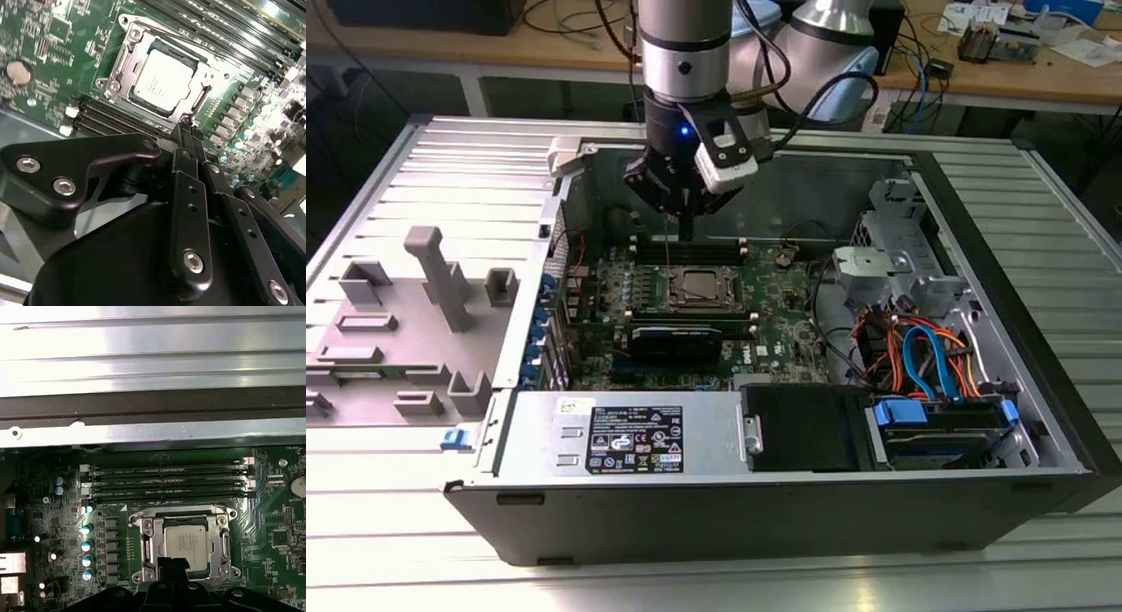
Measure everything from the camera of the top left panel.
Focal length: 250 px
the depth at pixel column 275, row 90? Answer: approximately 8.4 inches
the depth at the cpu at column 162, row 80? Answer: approximately 8.3 inches
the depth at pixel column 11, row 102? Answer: approximately 9.6 inches
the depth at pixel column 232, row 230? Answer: approximately 3.3 inches
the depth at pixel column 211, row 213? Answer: approximately 4.0 inches
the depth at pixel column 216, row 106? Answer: approximately 8.9 inches
